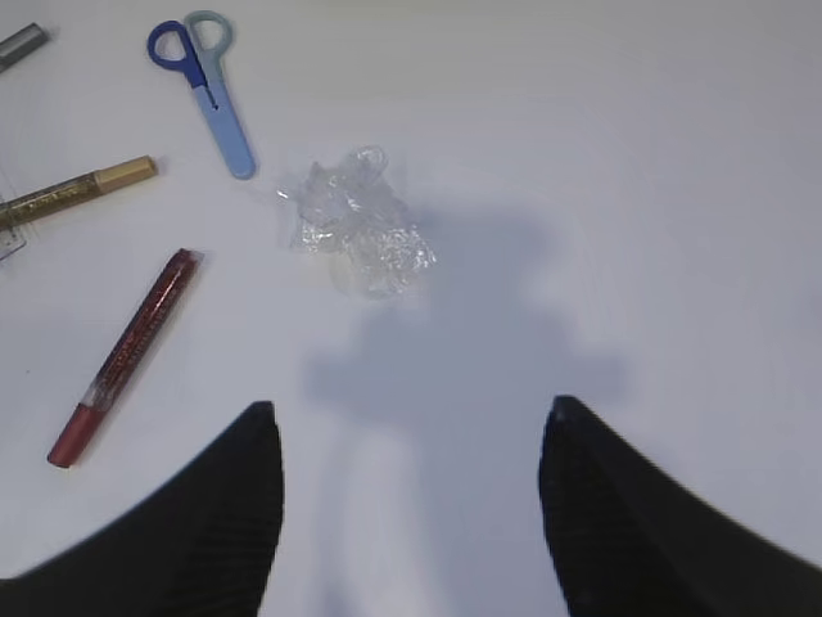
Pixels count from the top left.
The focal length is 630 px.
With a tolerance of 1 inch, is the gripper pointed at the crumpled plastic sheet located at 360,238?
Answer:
no
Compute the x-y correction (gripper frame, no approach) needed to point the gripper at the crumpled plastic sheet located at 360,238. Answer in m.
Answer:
left: 0.02 and down: 0.05
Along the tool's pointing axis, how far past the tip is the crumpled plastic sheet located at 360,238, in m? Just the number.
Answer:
0.25
